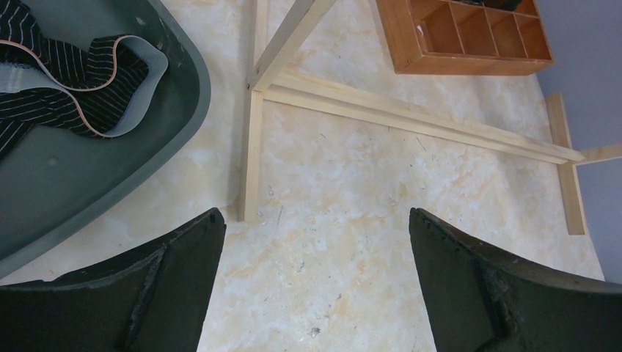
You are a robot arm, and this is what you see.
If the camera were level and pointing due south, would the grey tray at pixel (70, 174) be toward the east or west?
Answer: east
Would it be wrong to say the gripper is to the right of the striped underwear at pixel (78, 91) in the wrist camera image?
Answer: no
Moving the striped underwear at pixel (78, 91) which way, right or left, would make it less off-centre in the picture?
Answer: right
